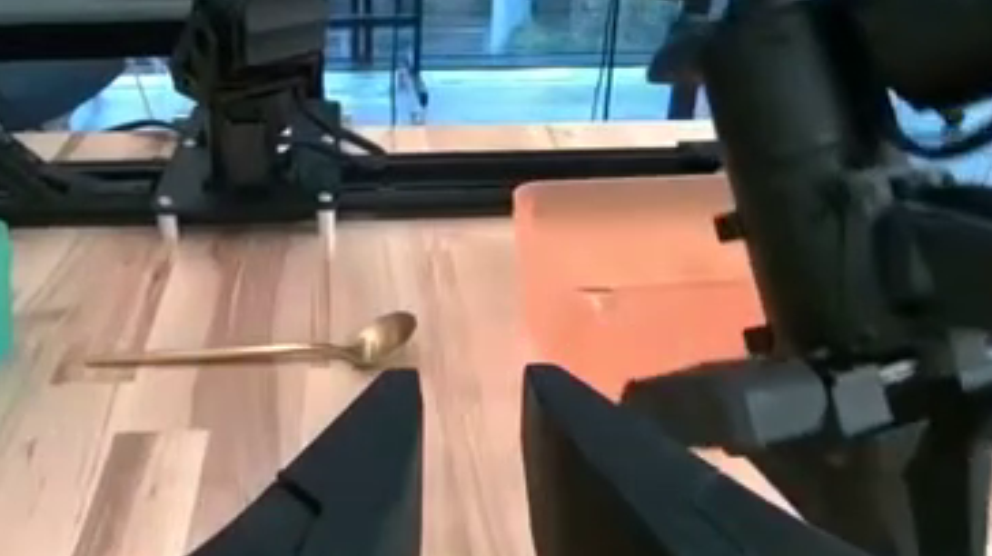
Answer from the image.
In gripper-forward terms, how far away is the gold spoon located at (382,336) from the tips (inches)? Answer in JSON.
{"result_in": 12.9}
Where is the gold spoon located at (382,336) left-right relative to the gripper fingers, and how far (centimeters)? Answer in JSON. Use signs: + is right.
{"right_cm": -1.5}
